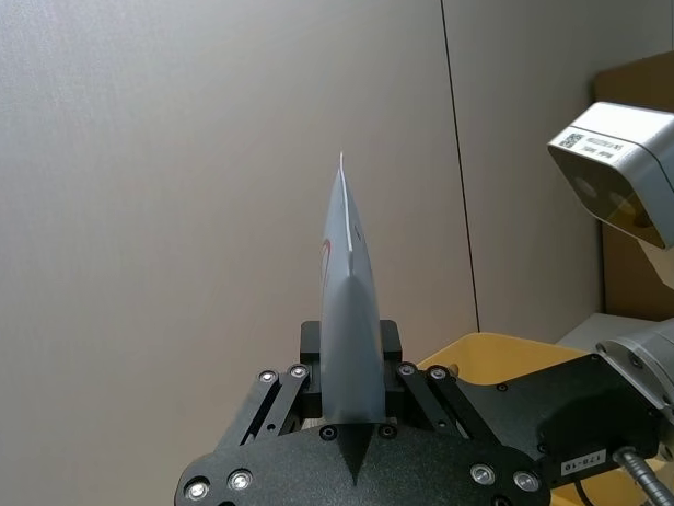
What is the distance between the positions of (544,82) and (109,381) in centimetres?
81.3

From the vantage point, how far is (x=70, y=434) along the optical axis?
0.35 meters

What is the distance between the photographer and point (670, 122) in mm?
123

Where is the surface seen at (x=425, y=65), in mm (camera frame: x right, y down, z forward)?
(120, -255, 585)

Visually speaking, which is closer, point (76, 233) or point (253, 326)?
point (76, 233)

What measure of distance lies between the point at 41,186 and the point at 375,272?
1.199ft

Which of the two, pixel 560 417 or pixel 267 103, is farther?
pixel 267 103

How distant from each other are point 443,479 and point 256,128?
0.40m

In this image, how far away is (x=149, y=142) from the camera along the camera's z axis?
379mm

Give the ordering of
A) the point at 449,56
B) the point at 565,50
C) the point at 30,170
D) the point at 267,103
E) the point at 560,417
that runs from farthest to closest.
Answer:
the point at 565,50, the point at 449,56, the point at 267,103, the point at 30,170, the point at 560,417

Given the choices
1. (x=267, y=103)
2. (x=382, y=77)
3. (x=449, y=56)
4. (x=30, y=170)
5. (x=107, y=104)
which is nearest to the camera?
(x=30, y=170)

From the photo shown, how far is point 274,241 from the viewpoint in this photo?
0.46 meters

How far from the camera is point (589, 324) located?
915mm

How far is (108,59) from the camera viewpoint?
0.36 meters

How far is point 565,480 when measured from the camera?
0.603 ft

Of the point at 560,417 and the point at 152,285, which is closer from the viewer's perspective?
the point at 560,417

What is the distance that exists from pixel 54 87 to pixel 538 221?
0.75 meters

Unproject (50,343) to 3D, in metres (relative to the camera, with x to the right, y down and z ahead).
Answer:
(-0.229, 0.072, 0.341)

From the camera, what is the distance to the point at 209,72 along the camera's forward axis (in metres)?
0.41

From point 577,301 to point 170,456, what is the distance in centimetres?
84.2

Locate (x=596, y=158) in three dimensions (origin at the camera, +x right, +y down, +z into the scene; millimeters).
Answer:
(79, -29, 131)

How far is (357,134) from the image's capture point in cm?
52.1

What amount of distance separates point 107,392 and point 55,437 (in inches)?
1.90
